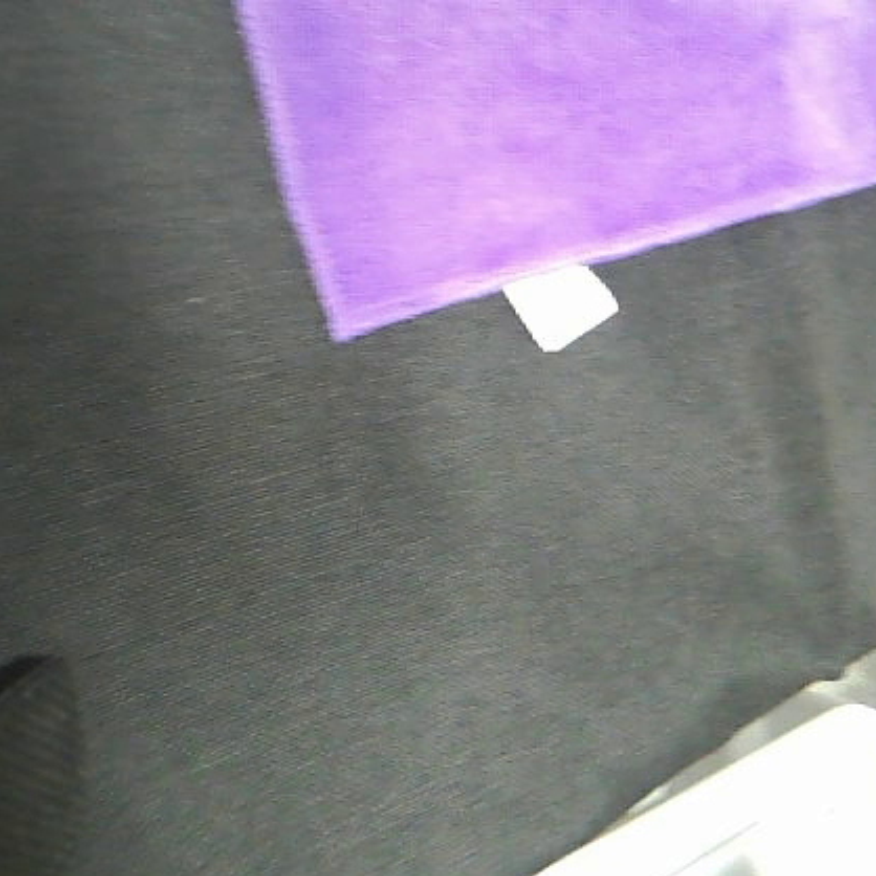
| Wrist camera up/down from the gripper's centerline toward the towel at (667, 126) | Up |
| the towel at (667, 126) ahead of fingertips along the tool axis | 0.227 m |
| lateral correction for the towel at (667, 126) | Right |
